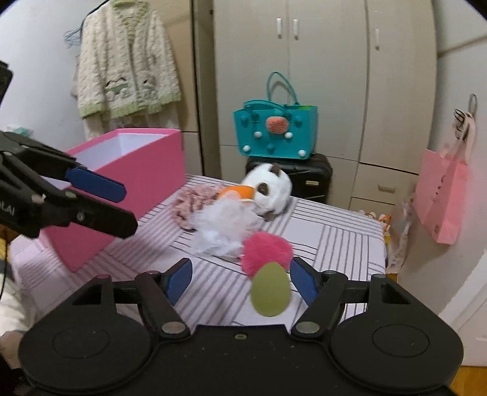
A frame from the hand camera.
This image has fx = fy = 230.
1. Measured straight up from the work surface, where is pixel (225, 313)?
It's 0.0 cm up.
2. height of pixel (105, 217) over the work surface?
Its height is 13.2 cm.
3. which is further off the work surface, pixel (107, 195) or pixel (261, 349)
It's pixel (261, 349).
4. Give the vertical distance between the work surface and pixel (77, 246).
It's 3.2 cm up.
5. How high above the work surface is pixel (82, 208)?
Its height is 14.5 cm.
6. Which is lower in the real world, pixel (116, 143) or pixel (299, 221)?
Pixel (299, 221) is lower.
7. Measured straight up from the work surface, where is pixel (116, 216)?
Its height is 12.9 cm.
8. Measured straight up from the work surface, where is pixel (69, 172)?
It's 14.7 cm up.
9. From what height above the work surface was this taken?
The camera is at 20.0 cm.
